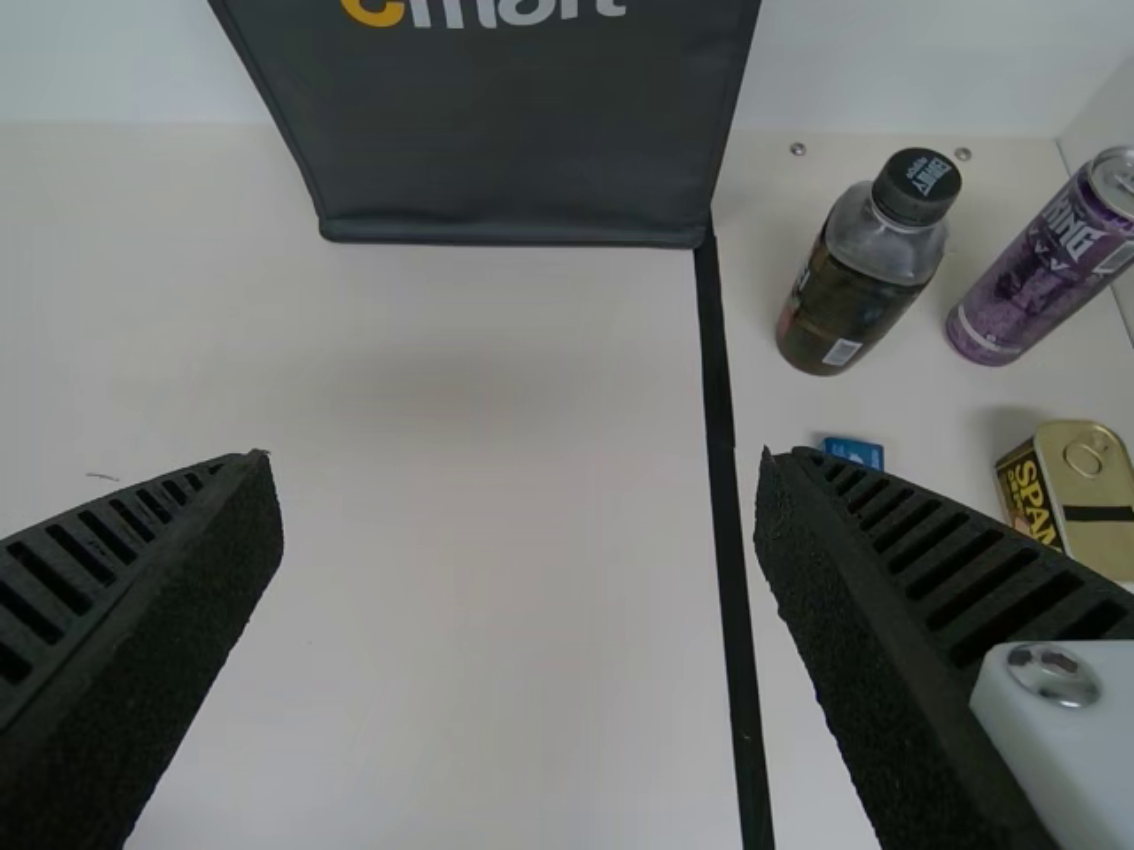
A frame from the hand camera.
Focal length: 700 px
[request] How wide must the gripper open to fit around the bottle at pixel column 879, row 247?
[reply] The bottle at pixel column 879, row 247: about 6.6 centimeters.
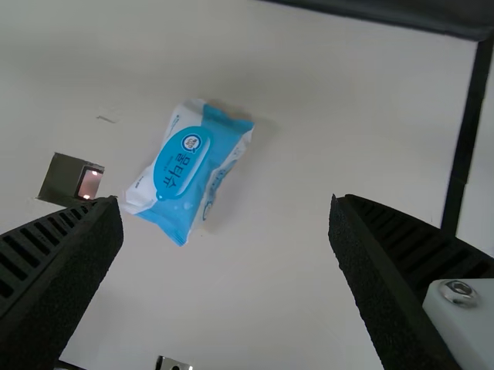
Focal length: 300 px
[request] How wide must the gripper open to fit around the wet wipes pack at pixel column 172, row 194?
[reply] The wet wipes pack at pixel column 172, row 194: about 7.0 centimeters.
